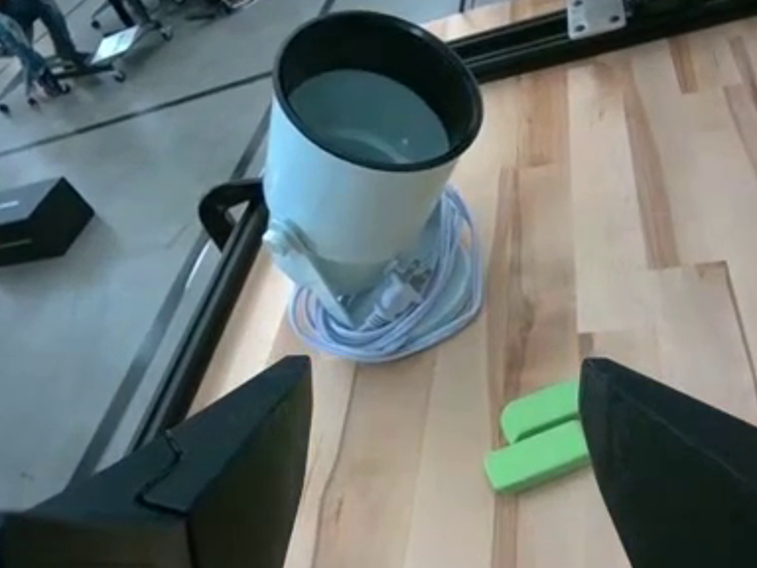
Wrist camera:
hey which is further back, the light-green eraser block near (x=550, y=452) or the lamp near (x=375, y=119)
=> The lamp.
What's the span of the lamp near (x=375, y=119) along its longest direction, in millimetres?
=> 209 millimetres.
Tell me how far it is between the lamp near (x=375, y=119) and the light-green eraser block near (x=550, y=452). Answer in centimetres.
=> 22.5 centimetres.
